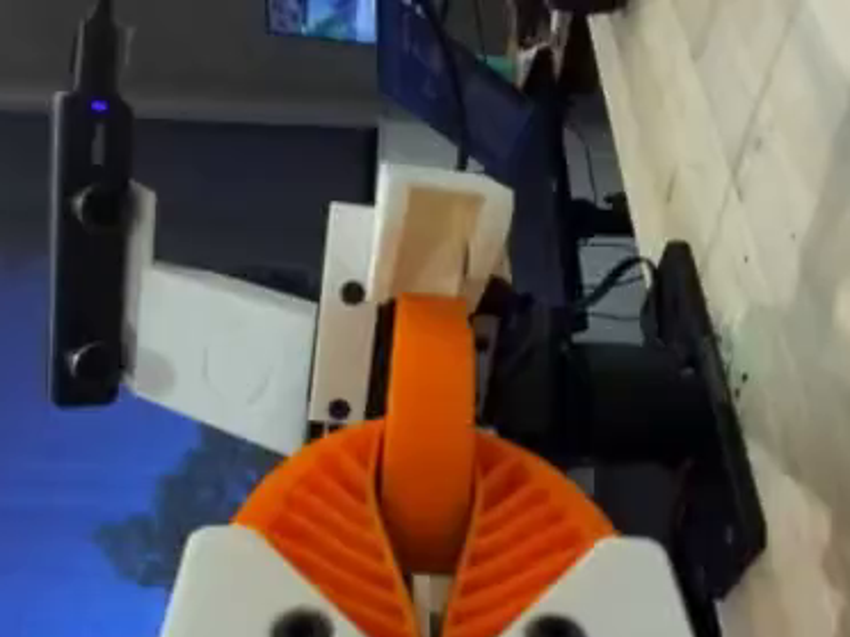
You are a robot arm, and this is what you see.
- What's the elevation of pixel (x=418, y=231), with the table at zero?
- approximately 16.8 centimeters
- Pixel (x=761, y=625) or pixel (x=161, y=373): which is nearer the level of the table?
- pixel (x=761, y=625)
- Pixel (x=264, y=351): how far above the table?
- approximately 21.9 centimeters
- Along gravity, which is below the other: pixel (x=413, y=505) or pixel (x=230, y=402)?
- pixel (x=413, y=505)
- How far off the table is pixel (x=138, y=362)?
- approximately 27.5 centimeters
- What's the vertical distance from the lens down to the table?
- approximately 17.8 centimeters
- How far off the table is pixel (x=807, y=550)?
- approximately 0.0 centimeters
